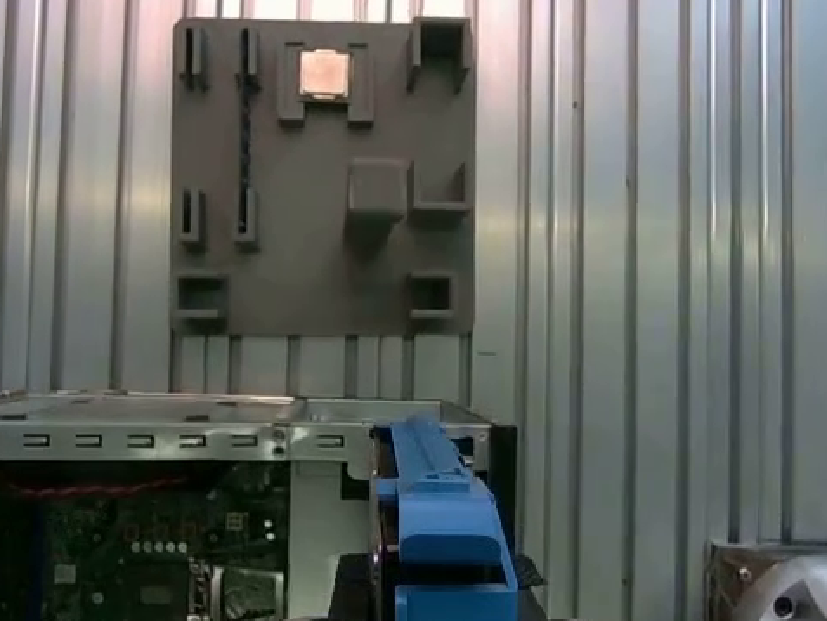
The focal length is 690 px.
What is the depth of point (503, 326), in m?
0.484
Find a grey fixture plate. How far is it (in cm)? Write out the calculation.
Pixel: (349, 240)
Opposite edges: (323, 23), (323, 333)
Size in the image = 333 - 23 = 310 px
Real size ≈ 21.5 cm
Depth = focal length × real size / size in the image = 690 × 21.5 / 310 = 47.9 cm
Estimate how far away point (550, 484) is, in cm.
48.3
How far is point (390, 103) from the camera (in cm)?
47.5
